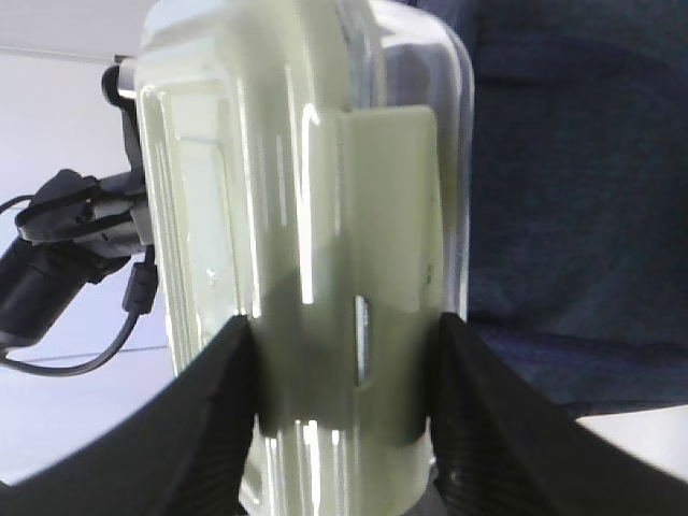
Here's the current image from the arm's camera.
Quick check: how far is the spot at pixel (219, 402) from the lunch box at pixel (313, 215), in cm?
3.5 cm
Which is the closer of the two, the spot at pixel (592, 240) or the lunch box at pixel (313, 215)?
the lunch box at pixel (313, 215)
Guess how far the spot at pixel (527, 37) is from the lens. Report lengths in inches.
7.5 in
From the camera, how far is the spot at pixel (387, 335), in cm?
10.0 cm
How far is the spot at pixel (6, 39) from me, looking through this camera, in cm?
100.7 cm
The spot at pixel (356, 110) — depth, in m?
0.092 m
